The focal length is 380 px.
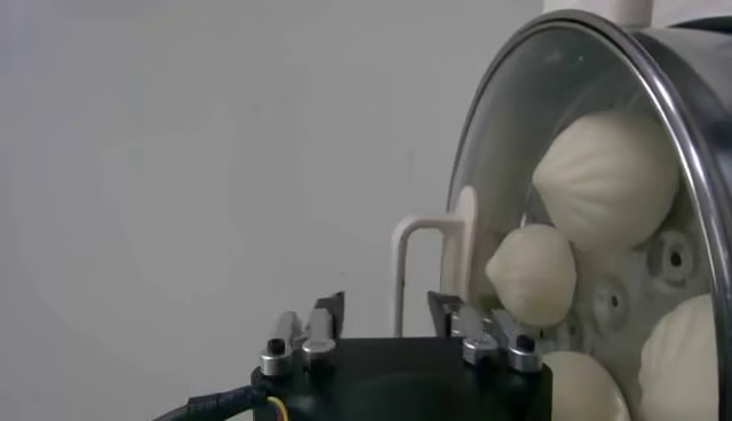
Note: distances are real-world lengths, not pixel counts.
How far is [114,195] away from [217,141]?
0.187 m

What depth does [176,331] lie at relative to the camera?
571 mm

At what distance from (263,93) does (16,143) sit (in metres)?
0.398

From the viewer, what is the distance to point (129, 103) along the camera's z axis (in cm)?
54.2

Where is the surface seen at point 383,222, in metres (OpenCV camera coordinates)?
(0.025, 0.008, 0.535)

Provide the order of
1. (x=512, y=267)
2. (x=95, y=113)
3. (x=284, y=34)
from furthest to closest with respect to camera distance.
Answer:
1. (x=95, y=113)
2. (x=284, y=34)
3. (x=512, y=267)

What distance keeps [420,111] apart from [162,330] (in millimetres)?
503

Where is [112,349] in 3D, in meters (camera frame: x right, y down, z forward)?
(-0.399, 0.209, 0.589)

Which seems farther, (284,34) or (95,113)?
(95,113)

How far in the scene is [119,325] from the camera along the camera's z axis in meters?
0.583

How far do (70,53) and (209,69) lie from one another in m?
0.211

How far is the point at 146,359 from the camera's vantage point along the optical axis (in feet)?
1.913

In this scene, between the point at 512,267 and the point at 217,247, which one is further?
the point at 217,247

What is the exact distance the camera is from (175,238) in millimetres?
560

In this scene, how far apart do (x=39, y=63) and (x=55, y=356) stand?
449 millimetres

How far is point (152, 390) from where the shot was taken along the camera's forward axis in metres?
0.585

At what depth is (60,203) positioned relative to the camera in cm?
57.5

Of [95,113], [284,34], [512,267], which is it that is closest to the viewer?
[512,267]

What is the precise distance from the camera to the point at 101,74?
0.540m

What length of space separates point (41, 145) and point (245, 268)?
365 mm

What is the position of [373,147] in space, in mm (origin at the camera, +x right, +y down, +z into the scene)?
(10, -96, 523)

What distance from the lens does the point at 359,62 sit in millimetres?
510

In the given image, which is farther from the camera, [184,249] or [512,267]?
[184,249]
